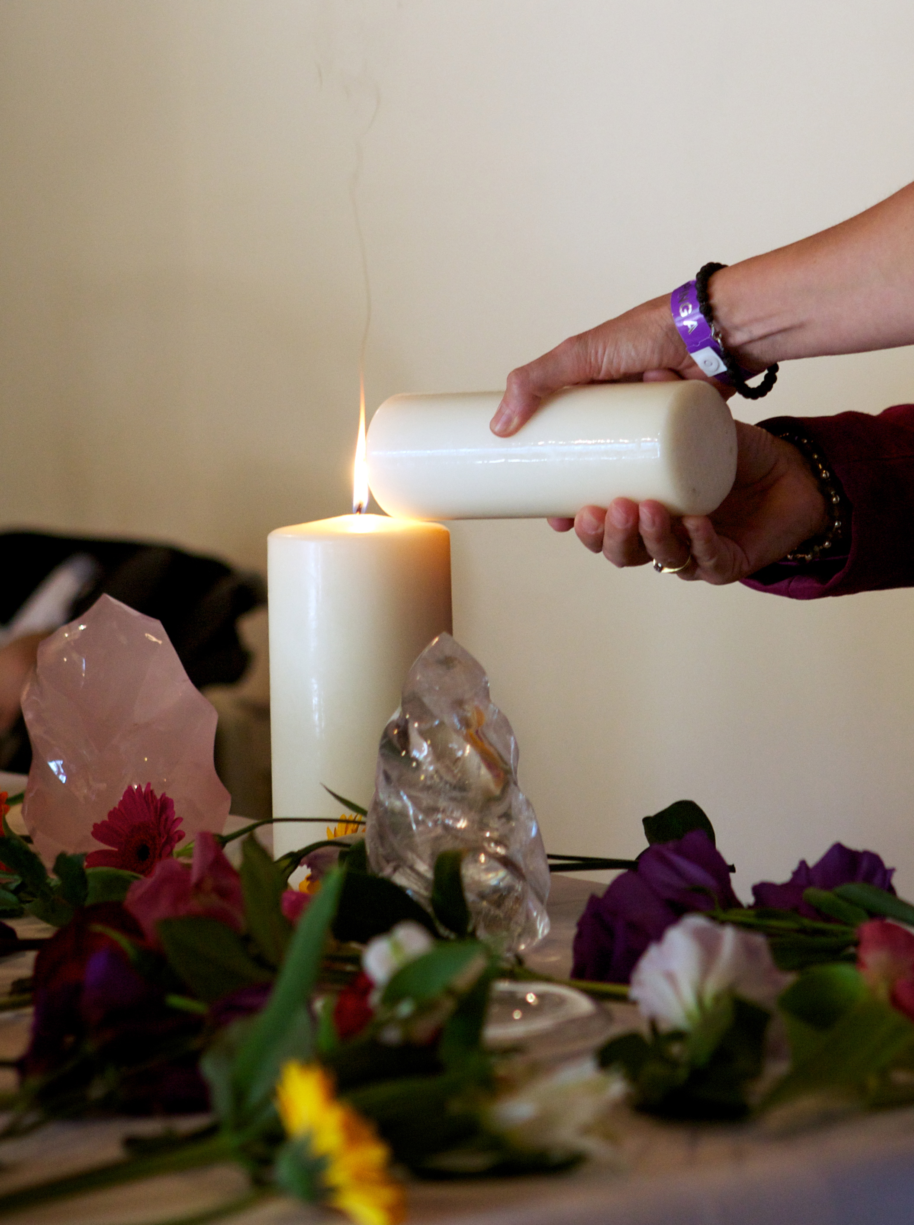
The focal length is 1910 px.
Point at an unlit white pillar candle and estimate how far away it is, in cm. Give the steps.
Position in the image: (555, 451)
Edges: (368, 462), (735, 444)
Size in pixels = √((735 - 368)² + (462 - 444)²) = 367 px
Actual size ≈ 15.4 cm
Depth = focal length · actual size / size in pixels = 1910 · 15.4 / 367 = 80.1 cm
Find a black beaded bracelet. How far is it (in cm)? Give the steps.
Position in the image: (724, 354)
Edges: (699, 270), (758, 398)
Size in pixels = √((758 - 699)² + (398 - 270)²) = 141 px
Actual size ≈ 7.0 cm
Depth = focal length · actual size / size in pixels = 1910 · 7.0 / 141 = 94.8 cm
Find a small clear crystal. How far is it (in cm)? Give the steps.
Position in the image: (460, 800)
Edges: (418, 658), (506, 950)
Size in pixels = √((506 - 418)² + (950 - 658)²) = 305 px
Actual size ≈ 10.5 cm
Depth = focal length · actual size / size in pixels = 1910 · 10.5 / 305 = 65.8 cm
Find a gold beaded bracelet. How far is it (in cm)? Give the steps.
Position in the image: (828, 494)
Edges: (801, 430), (832, 555)
Size in pixels = √((832 - 801)² + (555 - 430)²) = 129 px
Actual size ≈ 6.8 cm
Depth = focal length · actual size / size in pixels = 1910 · 6.8 / 129 = 100.7 cm
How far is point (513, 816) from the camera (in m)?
0.66
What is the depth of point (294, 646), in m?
0.77
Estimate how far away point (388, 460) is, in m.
0.82
